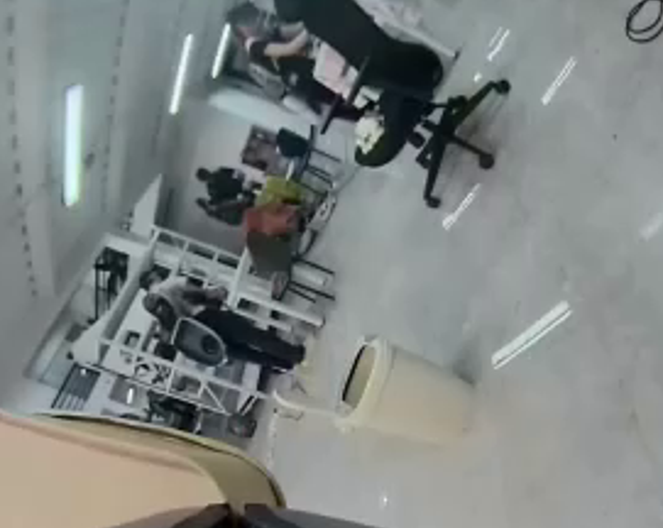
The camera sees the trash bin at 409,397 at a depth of 3.5 feet.
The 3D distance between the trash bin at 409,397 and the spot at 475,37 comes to 6.8 feet.
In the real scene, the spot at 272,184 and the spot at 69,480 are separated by 15.1 feet, point to point.
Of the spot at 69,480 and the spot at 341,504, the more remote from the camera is the spot at 341,504.
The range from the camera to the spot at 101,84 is 10.7 feet.
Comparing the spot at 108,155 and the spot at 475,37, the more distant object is the spot at 108,155.
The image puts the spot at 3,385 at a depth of 8.3 feet.
